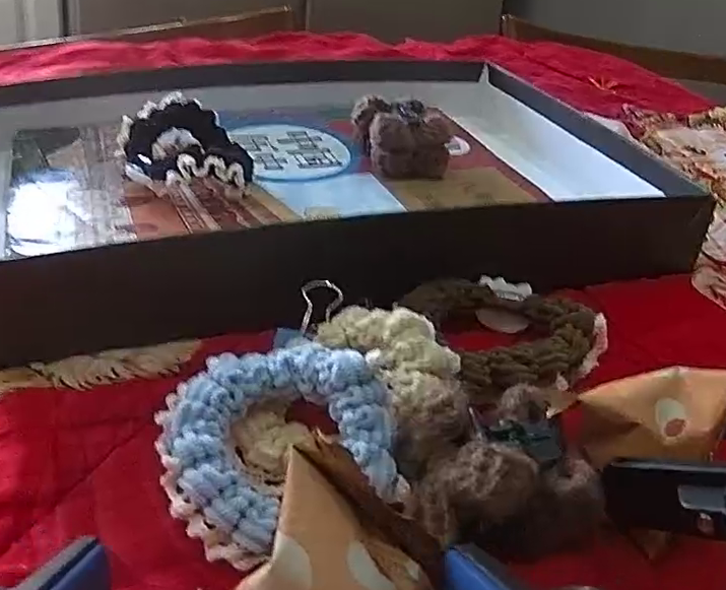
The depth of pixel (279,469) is 0.198 m.
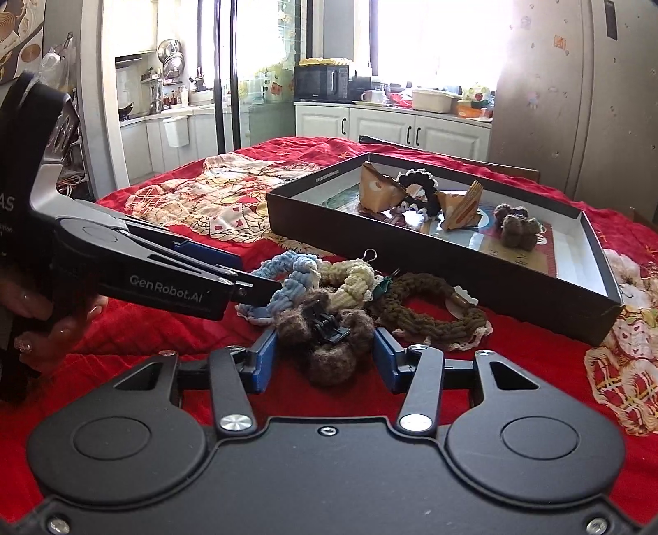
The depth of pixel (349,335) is 0.134 m.
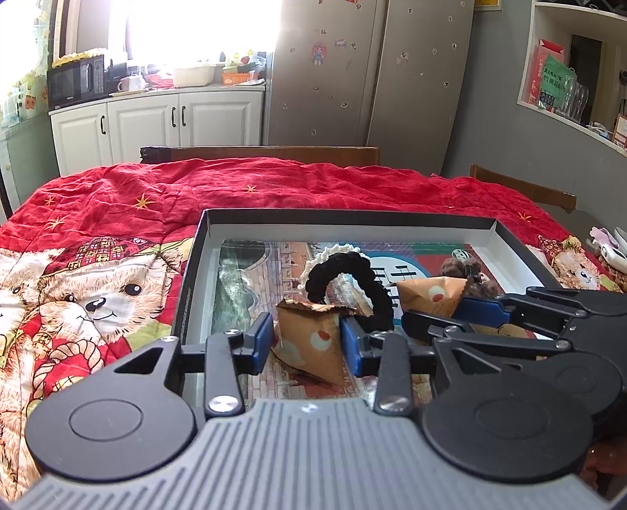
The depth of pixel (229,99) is 1.351 m.
